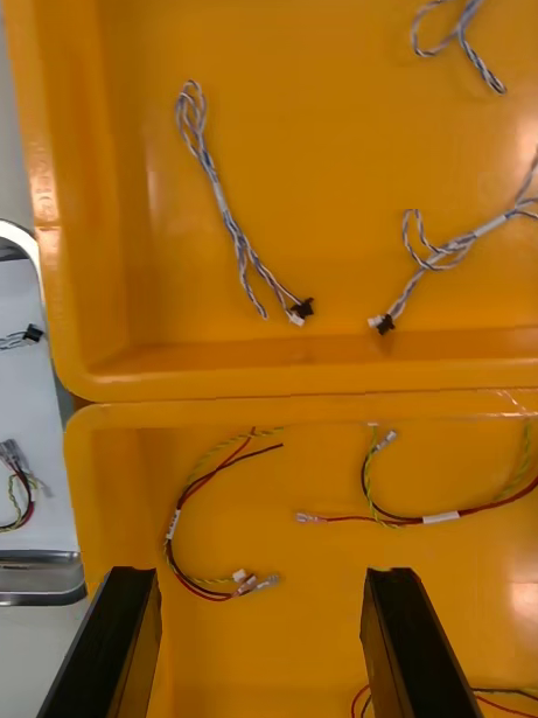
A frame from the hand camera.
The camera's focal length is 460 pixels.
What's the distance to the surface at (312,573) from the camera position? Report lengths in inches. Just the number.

12.8

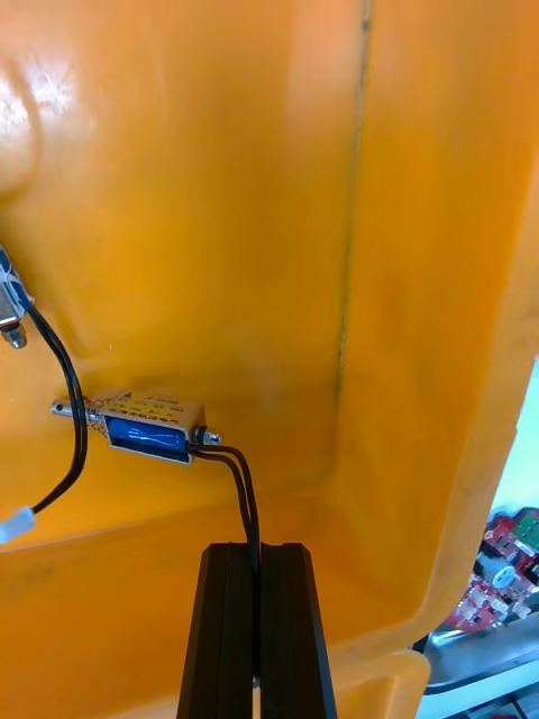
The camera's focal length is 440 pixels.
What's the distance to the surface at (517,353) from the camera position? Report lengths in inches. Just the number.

4.1

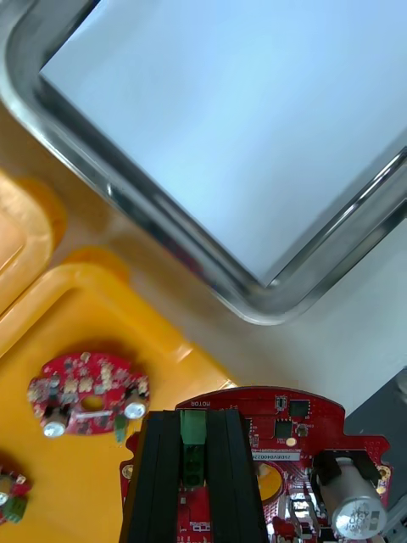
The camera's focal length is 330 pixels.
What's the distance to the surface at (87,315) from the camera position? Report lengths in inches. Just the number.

9.9

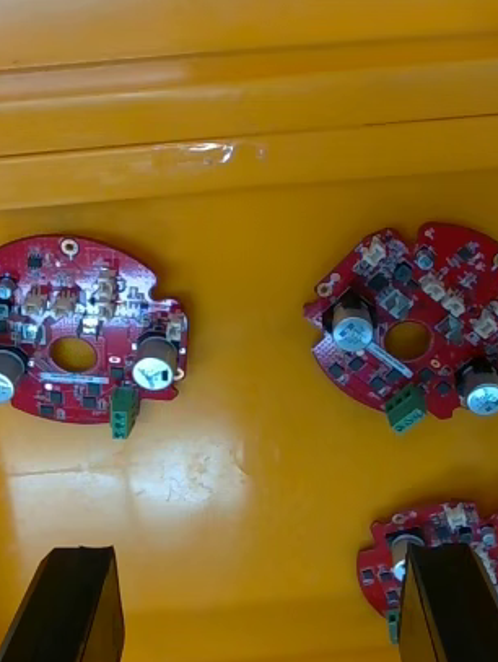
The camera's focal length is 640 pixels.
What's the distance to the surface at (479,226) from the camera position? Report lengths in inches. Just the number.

9.8

